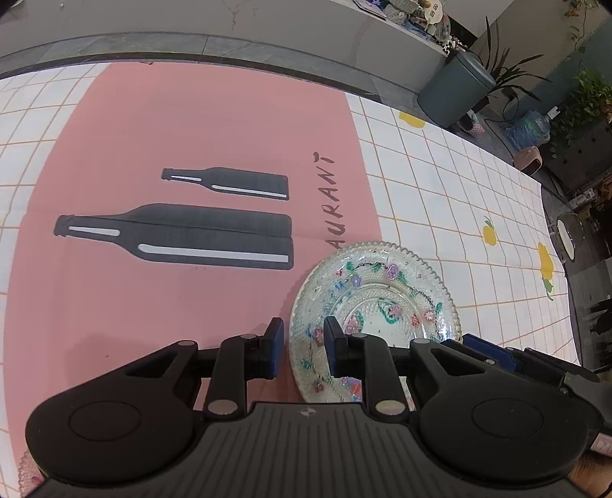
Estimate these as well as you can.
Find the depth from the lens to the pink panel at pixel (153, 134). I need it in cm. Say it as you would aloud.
Twenty centimetres.
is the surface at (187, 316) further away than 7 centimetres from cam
Yes.
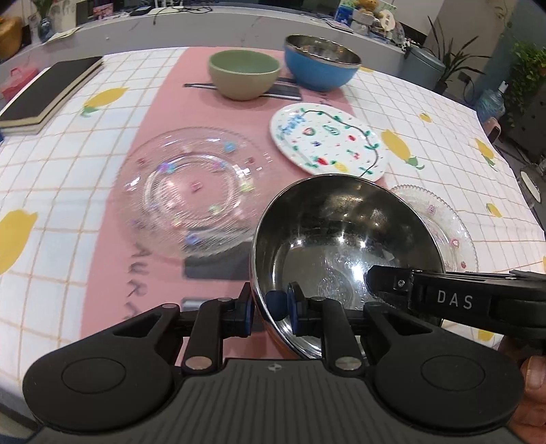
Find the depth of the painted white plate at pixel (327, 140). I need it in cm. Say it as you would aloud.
Thirty centimetres.
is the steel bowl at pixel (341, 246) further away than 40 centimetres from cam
No.
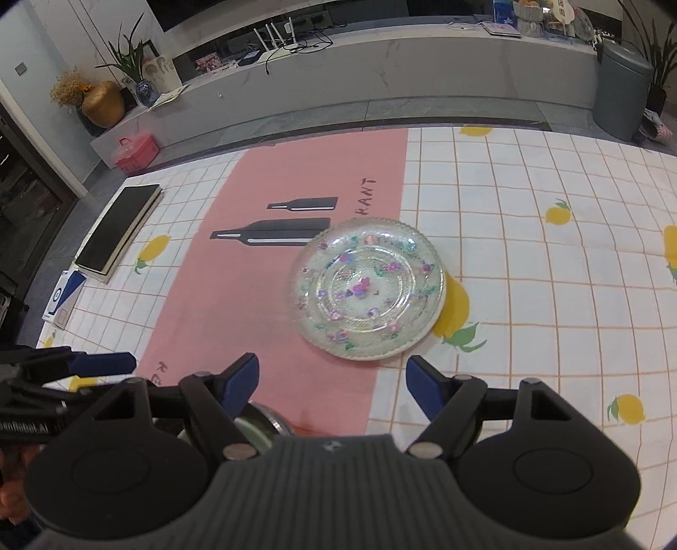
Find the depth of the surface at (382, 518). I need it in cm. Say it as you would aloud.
Four centimetres.
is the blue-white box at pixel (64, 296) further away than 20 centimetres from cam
Yes.
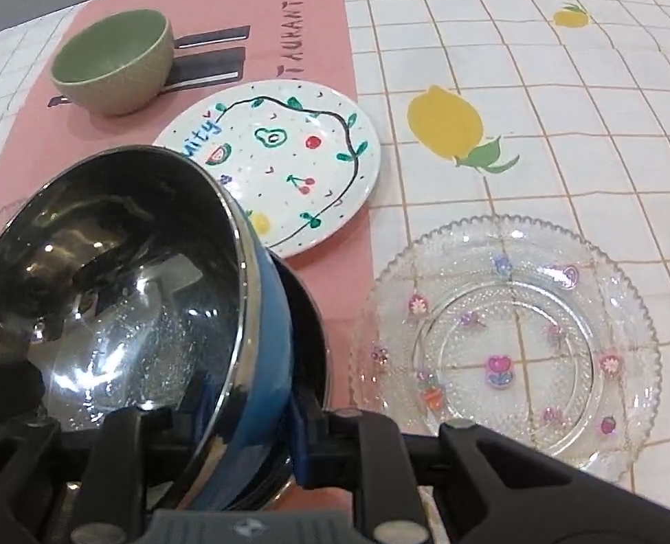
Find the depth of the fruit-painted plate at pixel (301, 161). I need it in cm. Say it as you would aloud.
Thirty centimetres.
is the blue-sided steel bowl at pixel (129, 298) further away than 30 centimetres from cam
No.
